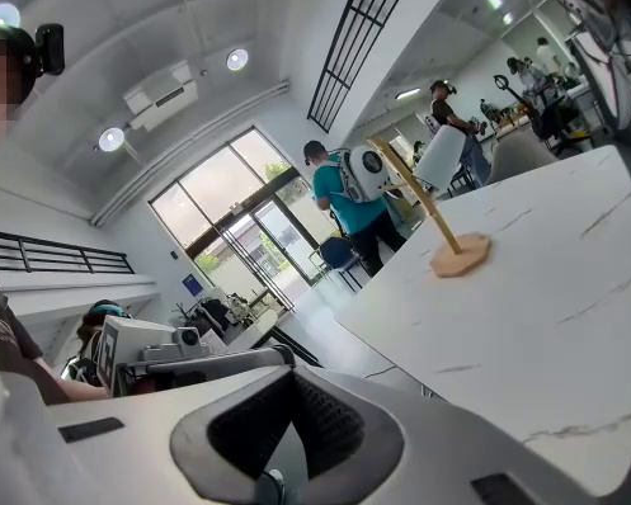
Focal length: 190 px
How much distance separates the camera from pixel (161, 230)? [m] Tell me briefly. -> It's 3.6 metres away.
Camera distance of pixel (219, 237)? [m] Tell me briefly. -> It's 4.1 metres away.
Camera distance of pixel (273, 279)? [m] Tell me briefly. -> 4.4 metres from the camera.
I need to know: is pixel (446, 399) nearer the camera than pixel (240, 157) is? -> Yes.
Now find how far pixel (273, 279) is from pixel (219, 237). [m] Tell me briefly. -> Looks like 1.6 metres.
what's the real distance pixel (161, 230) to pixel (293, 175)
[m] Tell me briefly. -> The distance is about 3.5 metres.
